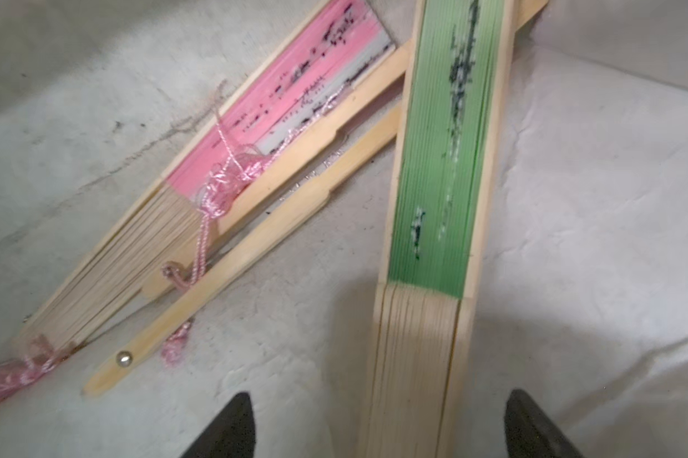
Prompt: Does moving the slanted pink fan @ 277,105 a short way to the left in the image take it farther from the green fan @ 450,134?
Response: yes

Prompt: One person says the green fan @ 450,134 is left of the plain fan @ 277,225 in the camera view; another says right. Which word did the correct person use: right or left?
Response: right

